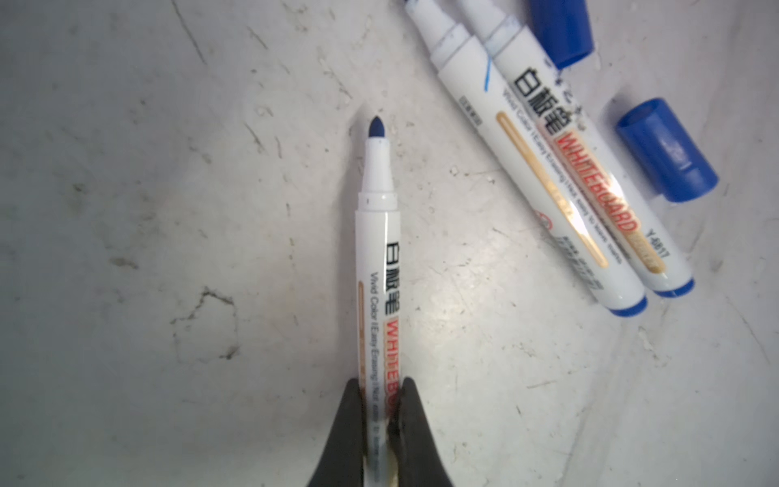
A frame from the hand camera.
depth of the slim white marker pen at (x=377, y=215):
3.1 inches
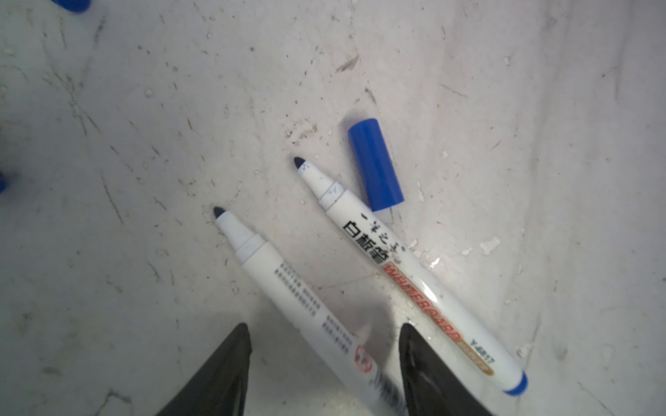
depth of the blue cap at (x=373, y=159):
3.7 inches
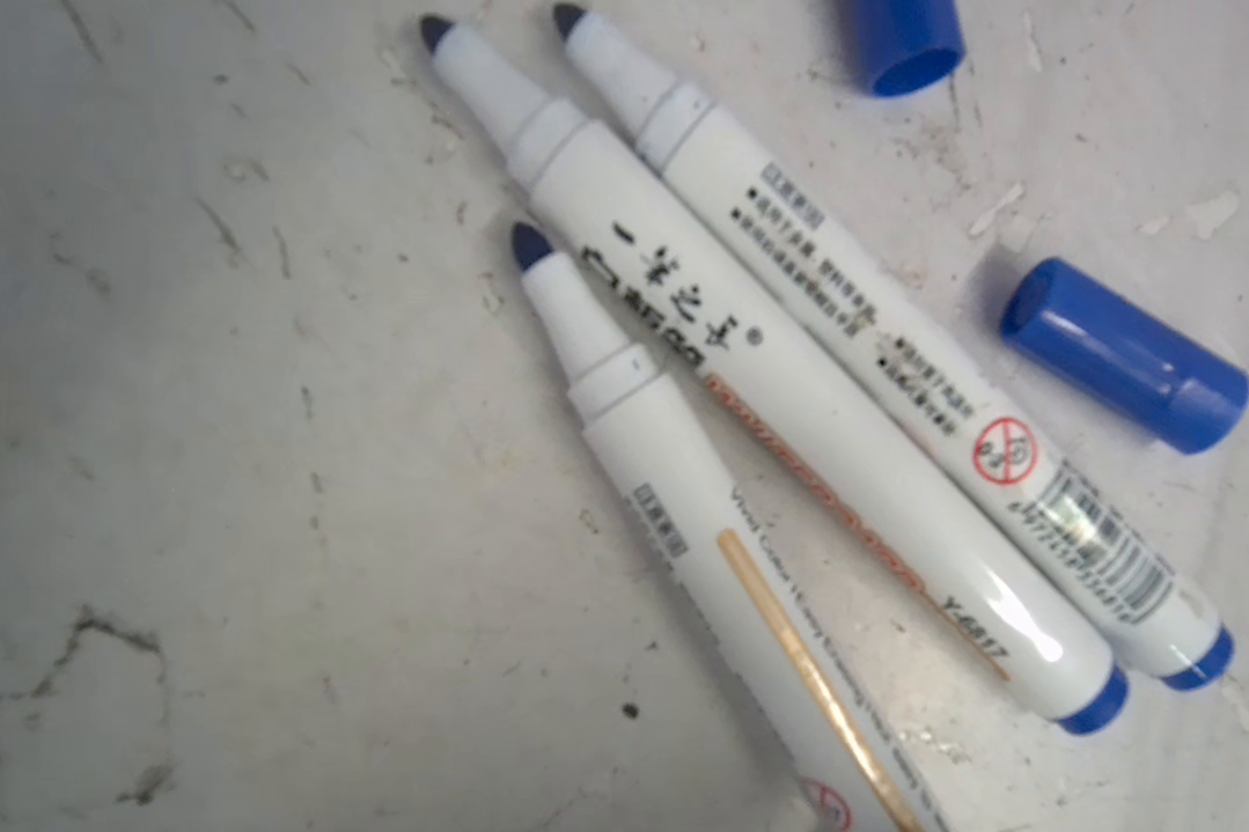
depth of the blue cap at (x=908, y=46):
4.2 inches
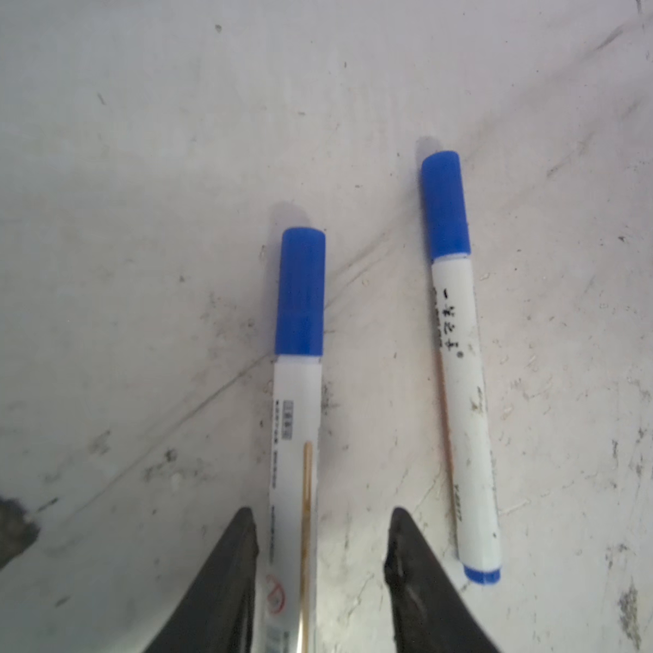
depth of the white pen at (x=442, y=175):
5.0 inches
